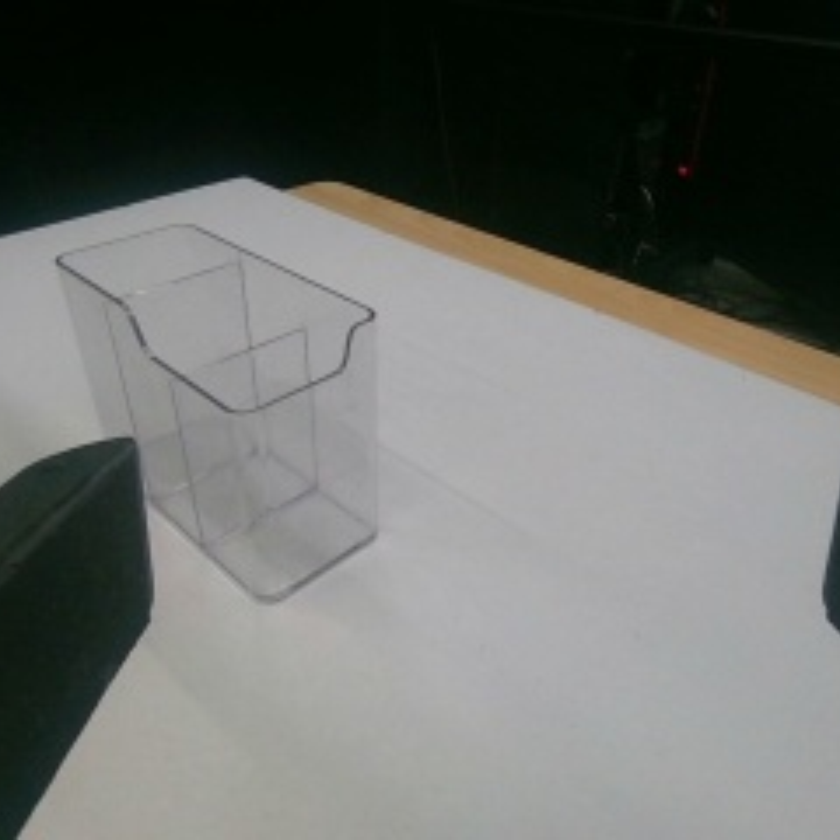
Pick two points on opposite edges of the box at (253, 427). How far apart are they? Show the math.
True size ≈ 15.7 cm
Edge pixels: (199, 228), (296, 586)
Size in the image = √((296 - 199)² + (586 - 228)²) = 371 px
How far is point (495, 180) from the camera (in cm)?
167.6
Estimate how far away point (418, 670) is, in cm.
26.1
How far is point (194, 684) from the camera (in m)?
0.255
